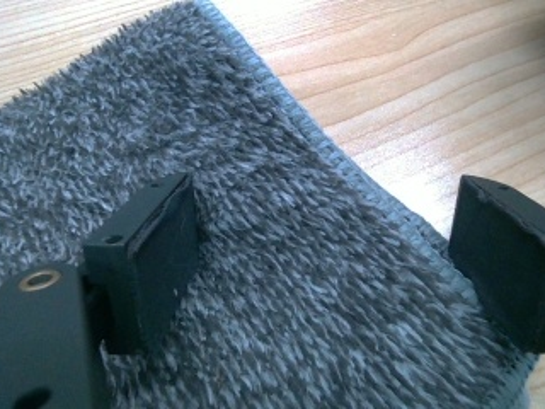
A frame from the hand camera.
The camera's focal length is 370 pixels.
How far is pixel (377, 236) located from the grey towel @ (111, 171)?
around 2.9 inches
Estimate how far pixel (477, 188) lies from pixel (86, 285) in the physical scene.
around 3.4 inches
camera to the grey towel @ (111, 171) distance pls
around 4.2 inches
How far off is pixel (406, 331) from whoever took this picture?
around 3.3 inches
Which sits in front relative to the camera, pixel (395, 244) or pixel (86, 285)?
pixel (86, 285)
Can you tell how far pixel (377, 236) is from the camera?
around 3.6 inches
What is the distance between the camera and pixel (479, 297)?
around 3.3 inches
